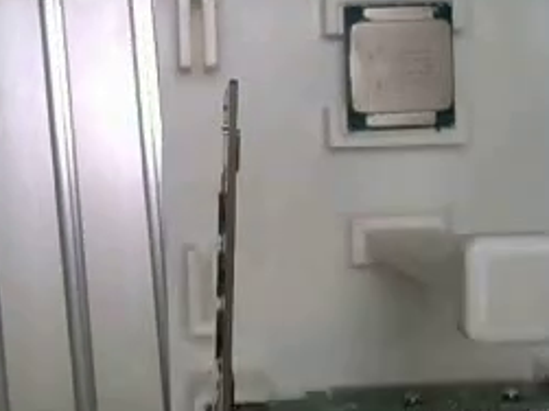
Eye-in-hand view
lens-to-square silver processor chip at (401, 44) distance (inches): 14
